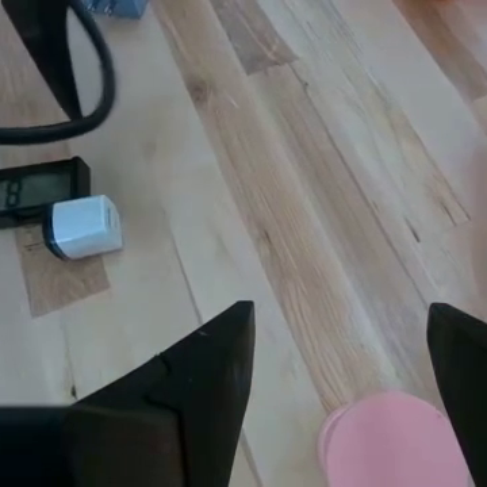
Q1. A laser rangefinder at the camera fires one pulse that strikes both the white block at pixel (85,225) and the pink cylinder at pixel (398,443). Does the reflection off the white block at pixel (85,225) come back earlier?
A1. No

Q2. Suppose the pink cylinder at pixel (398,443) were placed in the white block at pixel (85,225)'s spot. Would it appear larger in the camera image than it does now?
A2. No

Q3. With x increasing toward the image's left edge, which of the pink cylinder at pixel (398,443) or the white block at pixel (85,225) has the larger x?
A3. The white block

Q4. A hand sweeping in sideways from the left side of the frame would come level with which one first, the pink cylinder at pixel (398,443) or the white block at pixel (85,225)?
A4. The white block

